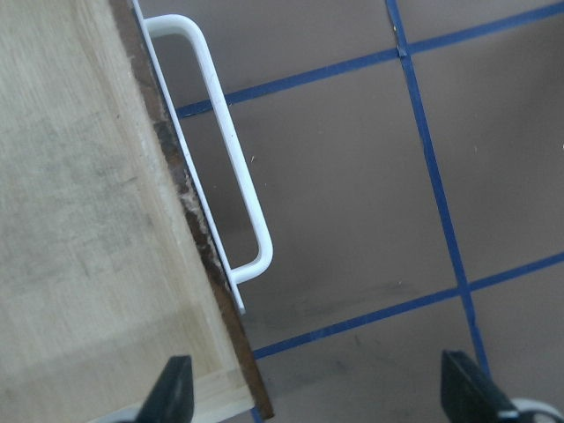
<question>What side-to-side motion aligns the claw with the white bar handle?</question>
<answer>left by 81 mm</answer>
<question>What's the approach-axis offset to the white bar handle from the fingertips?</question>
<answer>95 mm</answer>
